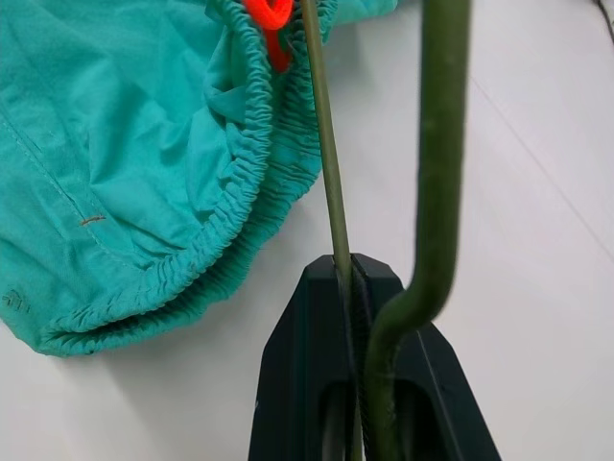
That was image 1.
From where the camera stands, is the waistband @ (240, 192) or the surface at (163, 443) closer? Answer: Looks like the waistband @ (240, 192).
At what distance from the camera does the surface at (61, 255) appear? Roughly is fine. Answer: The depth is 114 mm.
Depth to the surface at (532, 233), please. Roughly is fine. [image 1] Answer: The depth is 248 mm.
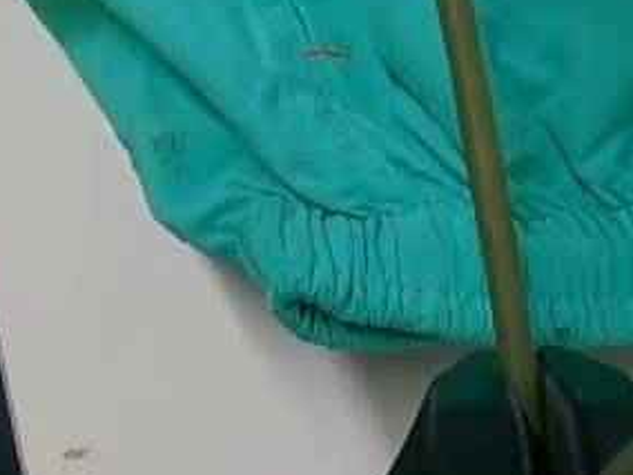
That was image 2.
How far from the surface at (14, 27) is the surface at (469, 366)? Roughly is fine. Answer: ~147 mm
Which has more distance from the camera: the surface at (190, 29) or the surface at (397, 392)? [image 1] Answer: Looks like the surface at (190, 29).
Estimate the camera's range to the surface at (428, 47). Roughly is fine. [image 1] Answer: I'd estimate 45 mm.
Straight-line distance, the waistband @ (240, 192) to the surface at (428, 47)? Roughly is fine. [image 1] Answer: About 68 mm, straight-line.
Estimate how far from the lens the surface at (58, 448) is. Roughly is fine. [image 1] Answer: About 119 mm from the camera.
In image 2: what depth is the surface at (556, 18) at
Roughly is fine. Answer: I'd estimate 138 mm.
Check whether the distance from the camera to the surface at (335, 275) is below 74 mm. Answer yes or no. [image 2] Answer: no
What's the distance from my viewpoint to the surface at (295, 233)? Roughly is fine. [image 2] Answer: Maybe 139 mm.
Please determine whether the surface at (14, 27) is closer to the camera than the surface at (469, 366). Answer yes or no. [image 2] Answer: no
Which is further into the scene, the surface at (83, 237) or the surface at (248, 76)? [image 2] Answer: The more distant is the surface at (83, 237).
